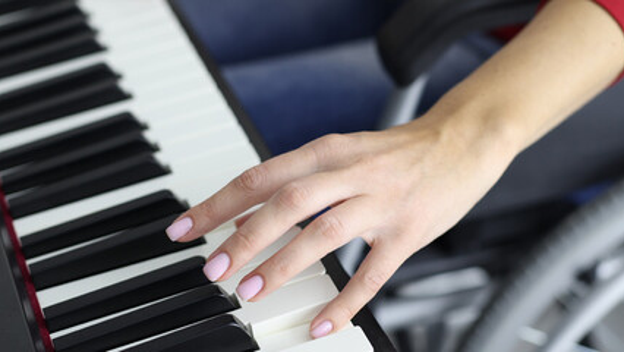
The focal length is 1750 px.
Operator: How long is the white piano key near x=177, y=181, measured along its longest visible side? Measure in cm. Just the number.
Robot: 13.2
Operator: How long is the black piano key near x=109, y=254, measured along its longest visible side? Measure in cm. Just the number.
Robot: 8.9
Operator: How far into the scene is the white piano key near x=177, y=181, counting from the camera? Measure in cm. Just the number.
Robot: 93.1
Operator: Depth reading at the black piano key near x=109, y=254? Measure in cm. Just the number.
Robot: 87.8
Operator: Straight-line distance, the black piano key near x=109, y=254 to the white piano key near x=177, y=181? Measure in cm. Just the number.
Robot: 7.1
